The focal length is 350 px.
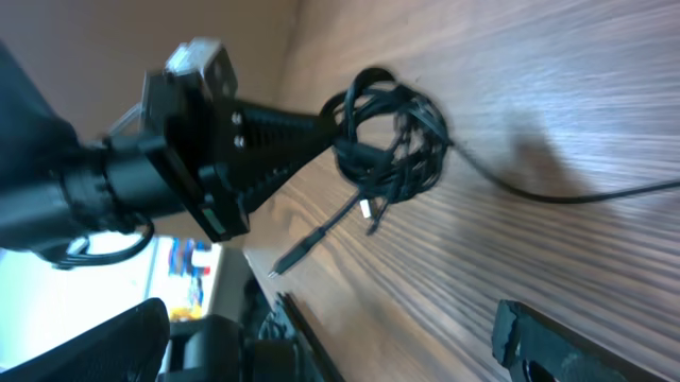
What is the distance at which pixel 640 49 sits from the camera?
0.174 metres

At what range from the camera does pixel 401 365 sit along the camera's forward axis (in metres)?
0.289

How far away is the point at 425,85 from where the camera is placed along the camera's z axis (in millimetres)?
328

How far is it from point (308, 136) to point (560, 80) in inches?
6.20

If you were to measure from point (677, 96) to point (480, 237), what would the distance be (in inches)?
4.96

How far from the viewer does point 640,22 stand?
0.578 ft

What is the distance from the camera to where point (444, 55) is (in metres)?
0.310

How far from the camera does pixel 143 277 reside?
1.962m

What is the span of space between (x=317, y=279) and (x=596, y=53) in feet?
1.245

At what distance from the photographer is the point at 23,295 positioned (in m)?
1.743

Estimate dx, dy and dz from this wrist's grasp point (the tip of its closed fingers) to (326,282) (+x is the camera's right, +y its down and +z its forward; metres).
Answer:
(-0.012, 0.083, 0.343)

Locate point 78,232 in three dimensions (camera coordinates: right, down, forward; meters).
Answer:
(-0.148, 0.024, 0.195)

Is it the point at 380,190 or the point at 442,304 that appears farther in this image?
the point at 442,304

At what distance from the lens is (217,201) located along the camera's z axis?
0.644 feet

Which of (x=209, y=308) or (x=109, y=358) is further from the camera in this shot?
(x=209, y=308)

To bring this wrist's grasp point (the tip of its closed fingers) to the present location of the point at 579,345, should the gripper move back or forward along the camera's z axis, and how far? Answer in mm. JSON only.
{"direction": "back", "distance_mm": 27}

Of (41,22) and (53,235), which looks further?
(41,22)

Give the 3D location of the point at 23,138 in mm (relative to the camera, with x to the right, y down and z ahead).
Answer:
(-162, -27, 177)

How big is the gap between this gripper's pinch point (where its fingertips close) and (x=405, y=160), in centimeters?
12.6

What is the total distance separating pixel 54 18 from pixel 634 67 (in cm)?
92.0

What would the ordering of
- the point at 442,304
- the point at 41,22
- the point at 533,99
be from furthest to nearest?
the point at 41,22 > the point at 442,304 > the point at 533,99

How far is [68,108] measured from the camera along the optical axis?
0.711m

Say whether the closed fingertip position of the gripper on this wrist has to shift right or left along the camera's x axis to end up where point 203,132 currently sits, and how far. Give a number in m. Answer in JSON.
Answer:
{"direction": "left", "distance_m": 0.075}

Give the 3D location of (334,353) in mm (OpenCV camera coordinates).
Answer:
(-3, 186, 390)

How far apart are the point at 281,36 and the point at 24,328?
204.1cm

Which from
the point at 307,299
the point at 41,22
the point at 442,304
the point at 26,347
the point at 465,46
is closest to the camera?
the point at 442,304

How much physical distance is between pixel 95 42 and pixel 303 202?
0.572 metres
